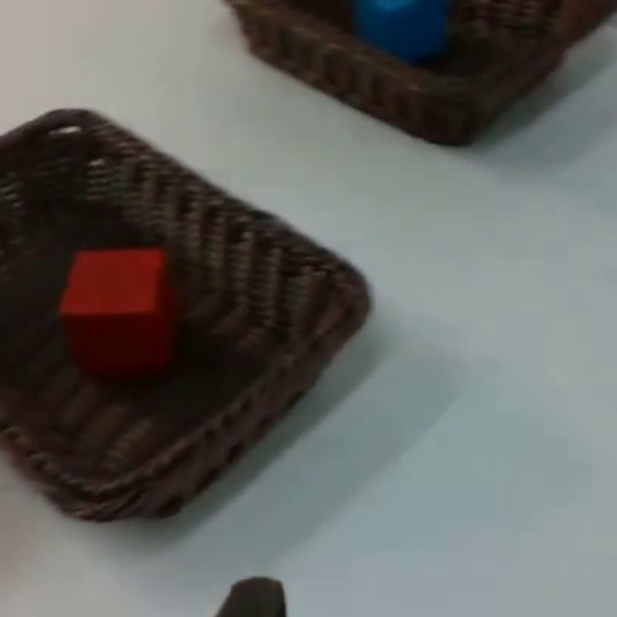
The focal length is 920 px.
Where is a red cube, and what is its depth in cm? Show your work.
Pixel: (118, 310)
Endpoints: (116, 249), (120, 377)
Span in pixels = sqrt((120 - 116)^2 + (377 - 249)^2) = 128 px
Real span: about 7.1 cm
Distance from the camera = focal length * real span / span in pixels = 920 * 7.1 / 128 = 51.0 cm
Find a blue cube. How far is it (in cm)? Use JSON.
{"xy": [402, 24], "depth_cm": 66.9}
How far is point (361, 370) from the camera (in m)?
0.522
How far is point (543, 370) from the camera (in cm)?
51.4
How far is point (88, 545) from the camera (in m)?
0.458
